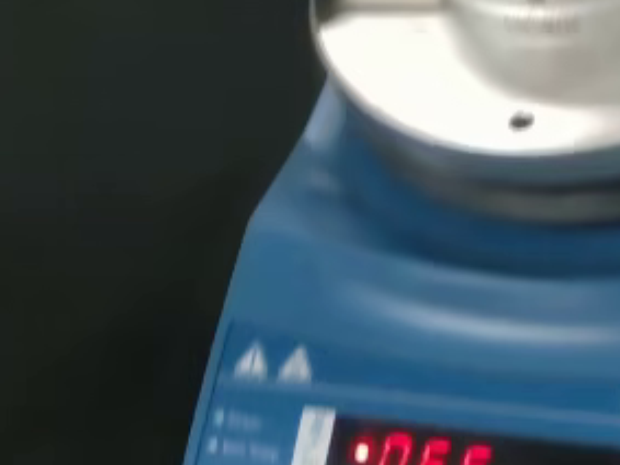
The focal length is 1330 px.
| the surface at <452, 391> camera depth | 311 mm. |
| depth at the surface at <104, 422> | 405 mm. |
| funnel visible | No. |
